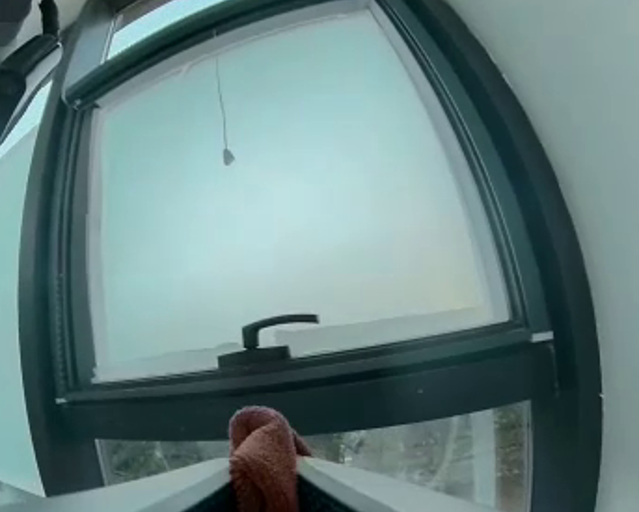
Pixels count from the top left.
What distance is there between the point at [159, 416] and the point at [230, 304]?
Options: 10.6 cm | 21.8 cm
21.8 cm
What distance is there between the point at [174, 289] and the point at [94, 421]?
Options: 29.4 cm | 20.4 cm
29.4 cm
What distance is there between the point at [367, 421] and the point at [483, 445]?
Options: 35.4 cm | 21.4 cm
21.4 cm
